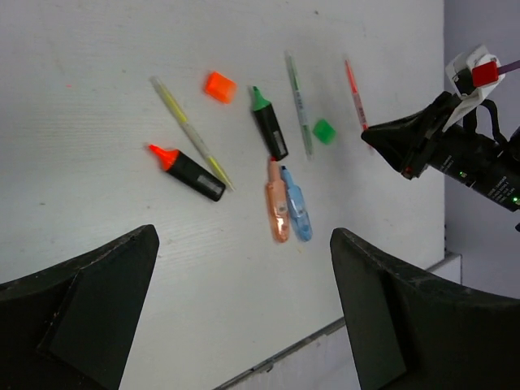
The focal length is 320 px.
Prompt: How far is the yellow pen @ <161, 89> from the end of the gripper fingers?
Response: 24.0 cm

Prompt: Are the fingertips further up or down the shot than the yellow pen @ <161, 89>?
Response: down

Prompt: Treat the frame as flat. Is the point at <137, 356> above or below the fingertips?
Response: below

